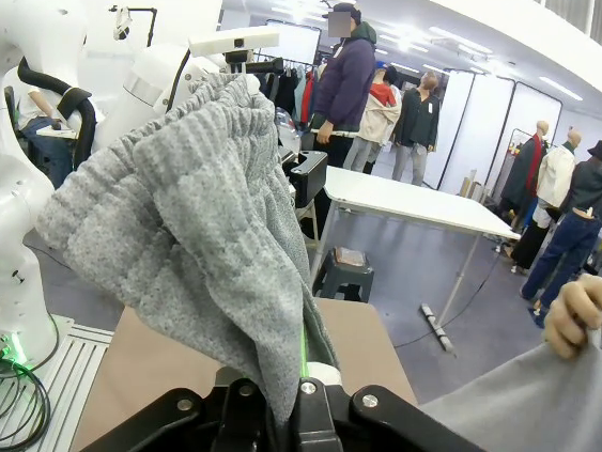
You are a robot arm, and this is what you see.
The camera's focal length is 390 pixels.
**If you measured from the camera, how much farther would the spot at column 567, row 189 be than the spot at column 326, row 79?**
0.63 meters

